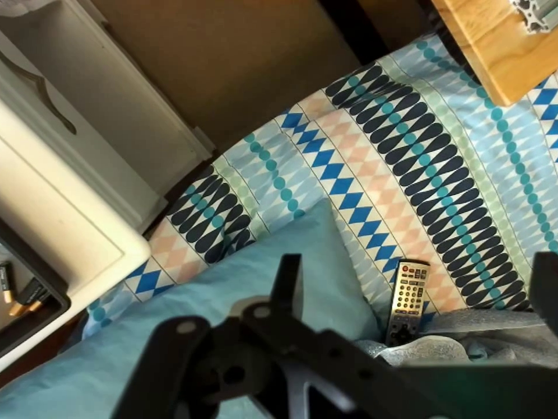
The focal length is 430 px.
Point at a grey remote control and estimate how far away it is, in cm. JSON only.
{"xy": [408, 294], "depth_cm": 65.1}
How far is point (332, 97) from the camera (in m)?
0.67
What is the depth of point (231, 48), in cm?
110.1
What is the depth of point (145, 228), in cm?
57.9
